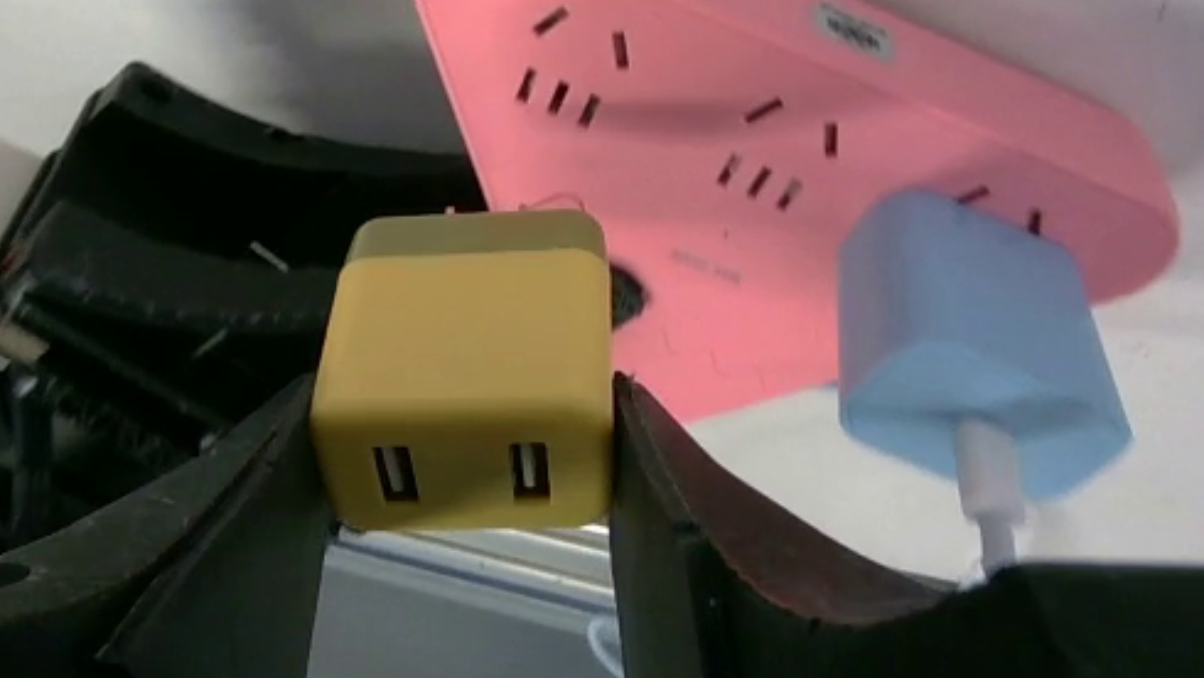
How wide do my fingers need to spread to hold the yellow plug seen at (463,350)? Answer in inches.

1.5

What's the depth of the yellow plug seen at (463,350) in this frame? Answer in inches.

5.1

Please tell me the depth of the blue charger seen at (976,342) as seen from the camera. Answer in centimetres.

15.4

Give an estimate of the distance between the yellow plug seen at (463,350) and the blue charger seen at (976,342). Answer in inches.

3.3

